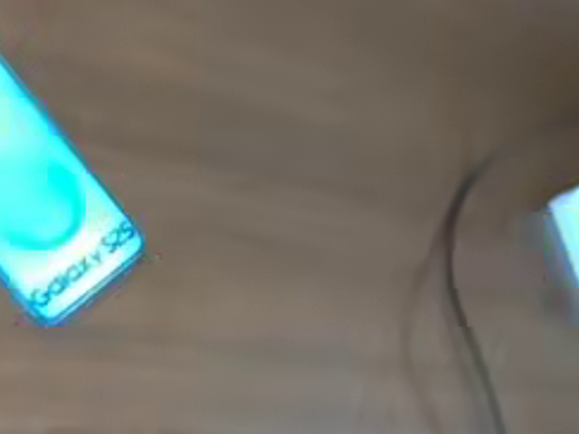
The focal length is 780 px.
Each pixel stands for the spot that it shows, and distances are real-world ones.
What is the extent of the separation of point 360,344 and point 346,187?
0.098 m

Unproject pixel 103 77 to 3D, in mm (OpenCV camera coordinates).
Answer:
(-98, -72, 405)

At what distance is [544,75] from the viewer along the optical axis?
0.650 metres

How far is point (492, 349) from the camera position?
49.3cm

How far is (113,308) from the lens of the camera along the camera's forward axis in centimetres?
35.5

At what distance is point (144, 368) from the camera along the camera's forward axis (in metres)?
0.352

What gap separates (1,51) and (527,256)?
1.202 ft

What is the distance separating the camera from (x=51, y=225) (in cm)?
34.5

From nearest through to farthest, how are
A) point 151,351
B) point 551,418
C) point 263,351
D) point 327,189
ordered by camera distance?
point 151,351, point 263,351, point 327,189, point 551,418

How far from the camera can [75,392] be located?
32.8 cm

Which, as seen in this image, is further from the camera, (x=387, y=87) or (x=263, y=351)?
(x=387, y=87)

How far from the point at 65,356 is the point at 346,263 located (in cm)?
18.1

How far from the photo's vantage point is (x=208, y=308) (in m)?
0.386

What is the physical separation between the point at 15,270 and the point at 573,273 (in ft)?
1.314

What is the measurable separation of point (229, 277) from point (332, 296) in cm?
6.6

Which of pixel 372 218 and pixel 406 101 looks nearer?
pixel 372 218

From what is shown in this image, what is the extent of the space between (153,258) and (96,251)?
0.115ft

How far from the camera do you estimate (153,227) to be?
0.386 metres

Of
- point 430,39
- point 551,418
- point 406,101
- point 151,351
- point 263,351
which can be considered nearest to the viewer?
point 151,351

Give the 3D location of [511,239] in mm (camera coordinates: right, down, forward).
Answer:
(149, 17, 546)

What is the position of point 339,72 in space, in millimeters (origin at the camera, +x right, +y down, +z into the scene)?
(30, -90, 511)

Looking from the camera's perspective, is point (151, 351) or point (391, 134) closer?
point (151, 351)

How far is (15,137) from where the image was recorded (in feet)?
1.154
